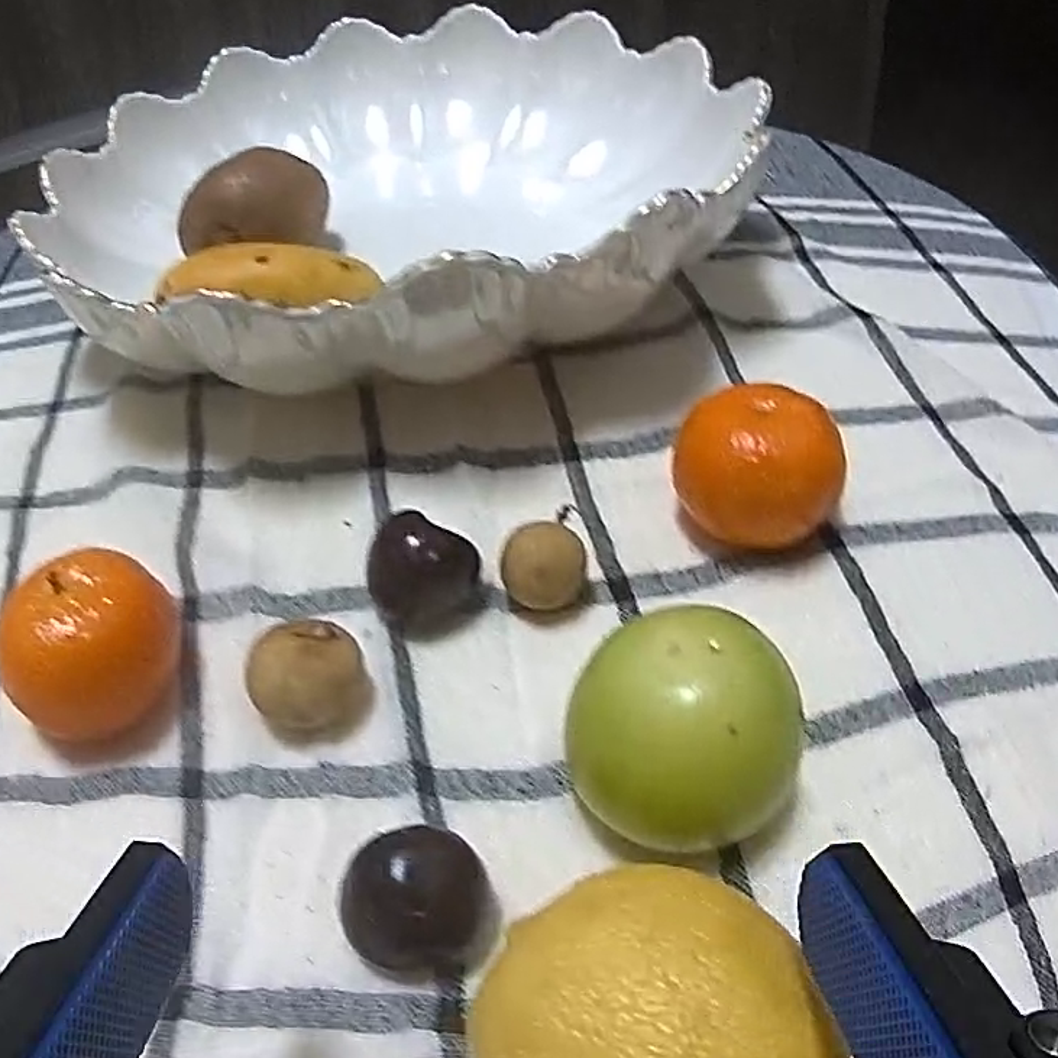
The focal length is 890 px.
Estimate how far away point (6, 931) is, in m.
0.173
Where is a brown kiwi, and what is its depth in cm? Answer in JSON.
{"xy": [254, 193], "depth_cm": 29.3}
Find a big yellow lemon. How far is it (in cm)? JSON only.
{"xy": [657, 1044], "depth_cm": 10.8}
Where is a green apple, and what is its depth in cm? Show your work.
Location: (680, 746)
Opposite edges: (564, 742), (805, 722)
Size in pixels = √((805 - 564)² + (742 - 722)²) = 242 px
Physical size ≈ 4.6 cm
Distance from the camera = focal length × physical size / size in pixels = 890 × 4.6 / 242 = 16.9 cm
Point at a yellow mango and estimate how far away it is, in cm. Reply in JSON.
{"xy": [265, 271], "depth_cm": 25.6}
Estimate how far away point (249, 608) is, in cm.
23.1
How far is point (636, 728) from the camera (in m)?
0.158
